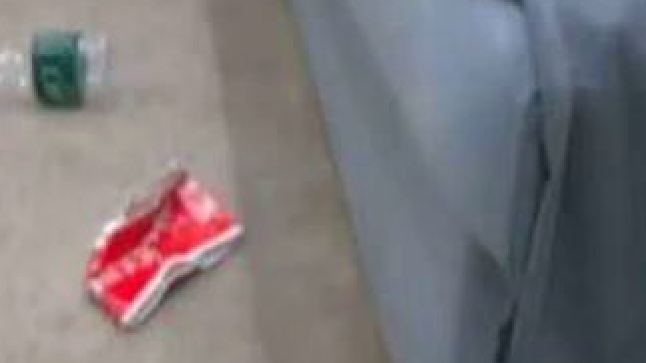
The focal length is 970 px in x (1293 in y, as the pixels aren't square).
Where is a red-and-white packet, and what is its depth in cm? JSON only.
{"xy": [174, 232], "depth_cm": 93.7}
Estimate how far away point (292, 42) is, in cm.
136.9
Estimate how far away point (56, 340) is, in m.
0.848
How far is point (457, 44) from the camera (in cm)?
60.4
